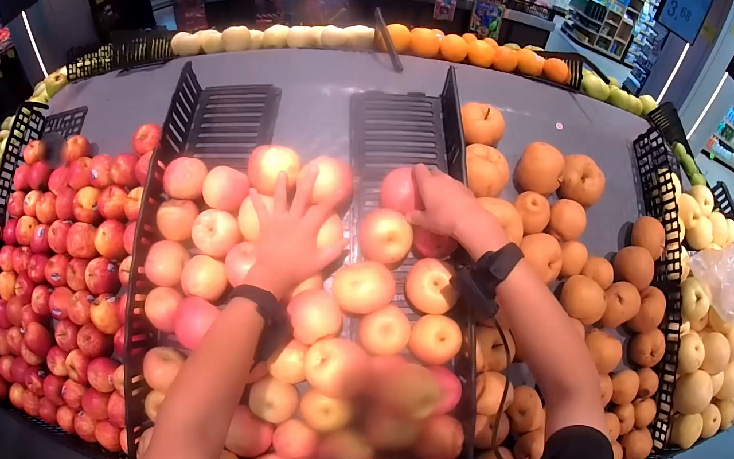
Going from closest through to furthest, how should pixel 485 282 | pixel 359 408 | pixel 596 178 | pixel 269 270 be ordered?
1. pixel 485 282
2. pixel 269 270
3. pixel 359 408
4. pixel 596 178

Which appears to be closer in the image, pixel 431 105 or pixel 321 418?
pixel 321 418

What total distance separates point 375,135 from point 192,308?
0.426 m

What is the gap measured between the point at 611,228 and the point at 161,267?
857 mm

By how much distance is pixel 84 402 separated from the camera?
1.420 ft

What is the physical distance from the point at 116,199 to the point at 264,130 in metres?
0.306

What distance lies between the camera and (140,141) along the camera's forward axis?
0.536m

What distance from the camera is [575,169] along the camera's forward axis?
57.7cm

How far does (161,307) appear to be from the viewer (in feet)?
1.549

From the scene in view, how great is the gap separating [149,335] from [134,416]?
0.502ft

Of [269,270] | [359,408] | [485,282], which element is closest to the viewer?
[485,282]

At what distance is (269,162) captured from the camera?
52.0cm

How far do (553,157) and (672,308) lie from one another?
16.41 inches

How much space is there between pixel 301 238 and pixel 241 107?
1.115ft

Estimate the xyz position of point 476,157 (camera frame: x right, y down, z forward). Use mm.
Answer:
(179, -121, 555)

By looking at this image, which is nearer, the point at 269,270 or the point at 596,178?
the point at 269,270

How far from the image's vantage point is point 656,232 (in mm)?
541

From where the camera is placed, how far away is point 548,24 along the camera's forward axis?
7.839 feet

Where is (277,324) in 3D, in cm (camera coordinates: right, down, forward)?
(-11.3, 11.8, 42.3)

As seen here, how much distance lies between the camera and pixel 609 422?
463mm

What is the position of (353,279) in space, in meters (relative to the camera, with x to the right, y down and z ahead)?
(-0.018, 0.069, 0.485)

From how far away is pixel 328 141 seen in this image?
64.0 cm
